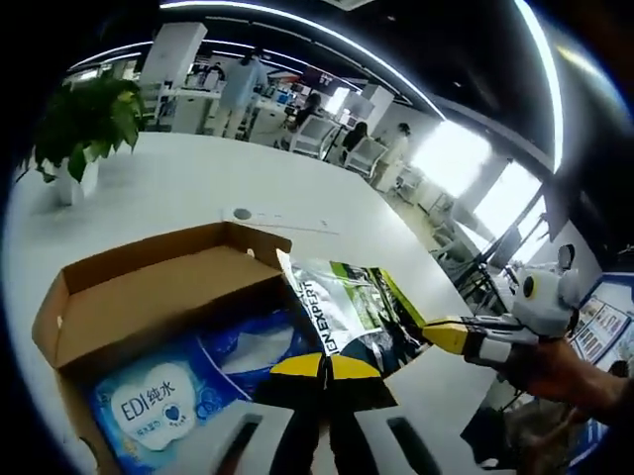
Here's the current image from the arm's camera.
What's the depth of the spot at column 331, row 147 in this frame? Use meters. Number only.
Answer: 2.975
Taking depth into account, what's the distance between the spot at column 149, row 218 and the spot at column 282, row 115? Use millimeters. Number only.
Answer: 2696
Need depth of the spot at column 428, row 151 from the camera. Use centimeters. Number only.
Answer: 393.3
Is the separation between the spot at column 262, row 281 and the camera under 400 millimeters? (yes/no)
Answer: yes
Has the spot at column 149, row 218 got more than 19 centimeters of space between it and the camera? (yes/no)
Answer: yes
